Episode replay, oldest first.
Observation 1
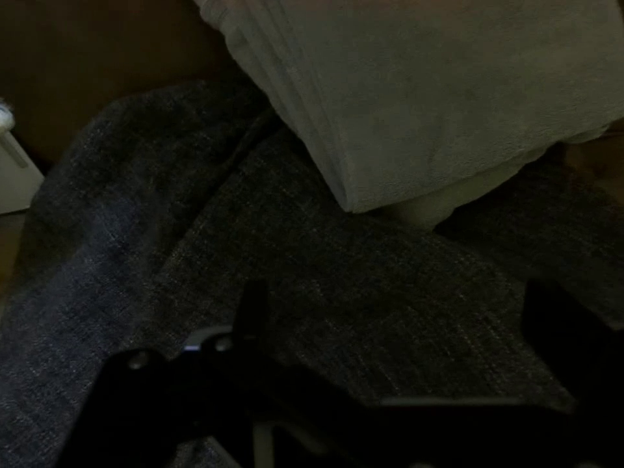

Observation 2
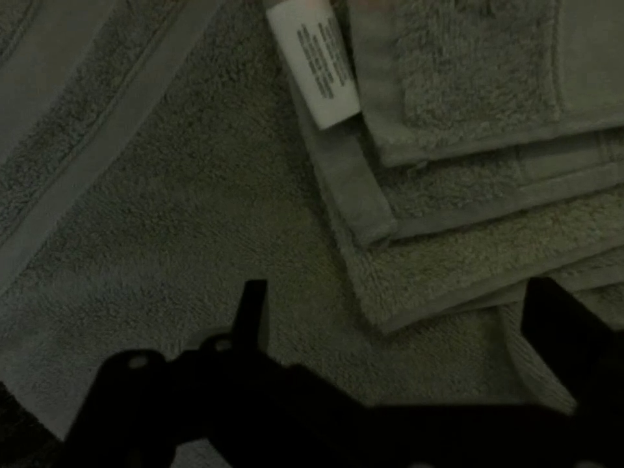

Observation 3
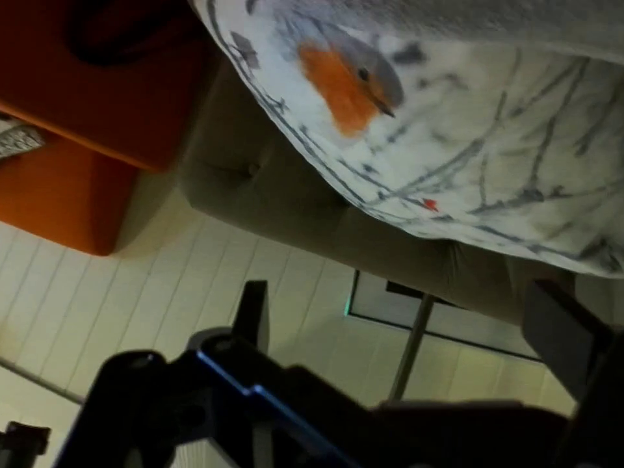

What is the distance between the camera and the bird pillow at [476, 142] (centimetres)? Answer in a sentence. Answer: I'd say 36.1 centimetres.
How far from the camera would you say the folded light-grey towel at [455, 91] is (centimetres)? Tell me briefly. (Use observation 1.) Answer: 37.6 centimetres.
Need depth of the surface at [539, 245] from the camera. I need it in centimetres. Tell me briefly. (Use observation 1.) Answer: 42.2 centimetres from the camera.
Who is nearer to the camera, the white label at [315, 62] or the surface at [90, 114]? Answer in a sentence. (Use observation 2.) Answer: That's the white label at [315, 62].
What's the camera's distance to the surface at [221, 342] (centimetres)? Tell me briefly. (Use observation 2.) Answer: Looks like 11.5 centimetres.
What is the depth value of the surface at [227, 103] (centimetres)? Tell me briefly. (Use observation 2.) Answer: 19.2 centimetres, roughly.
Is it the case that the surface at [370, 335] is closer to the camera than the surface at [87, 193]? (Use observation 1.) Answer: yes
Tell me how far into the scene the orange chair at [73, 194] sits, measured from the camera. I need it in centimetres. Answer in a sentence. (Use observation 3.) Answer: It's 110.4 centimetres away.
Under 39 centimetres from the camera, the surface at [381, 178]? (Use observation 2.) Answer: yes
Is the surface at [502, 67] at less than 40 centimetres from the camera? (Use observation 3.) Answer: yes
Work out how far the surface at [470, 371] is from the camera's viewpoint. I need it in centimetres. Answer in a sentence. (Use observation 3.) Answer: It's roughly 95.9 centimetres from the lens.
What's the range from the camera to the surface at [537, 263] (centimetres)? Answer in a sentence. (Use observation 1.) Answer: It's roughly 41.4 centimetres from the lens.
